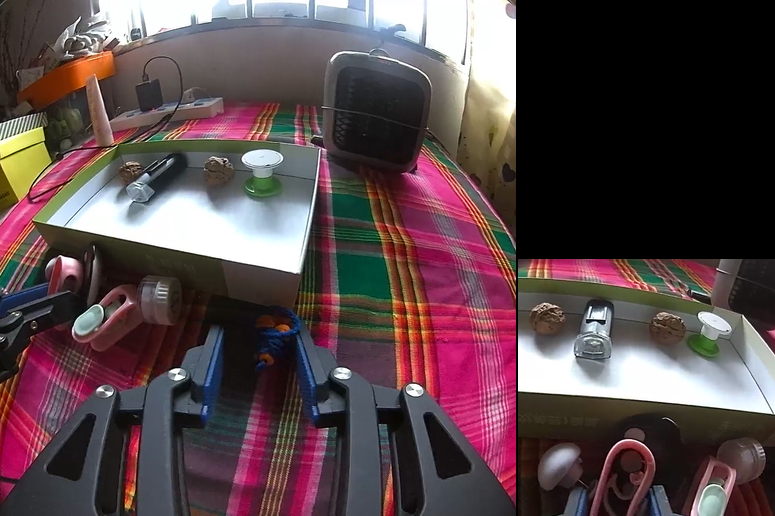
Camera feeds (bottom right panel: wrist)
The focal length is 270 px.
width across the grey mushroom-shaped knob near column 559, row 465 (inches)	0.9
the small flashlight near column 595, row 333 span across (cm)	2.4
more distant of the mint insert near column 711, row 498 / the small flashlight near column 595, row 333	small flashlight
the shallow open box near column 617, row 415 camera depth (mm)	135
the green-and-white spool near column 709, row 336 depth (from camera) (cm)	22.6
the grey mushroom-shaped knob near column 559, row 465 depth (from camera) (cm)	12.3
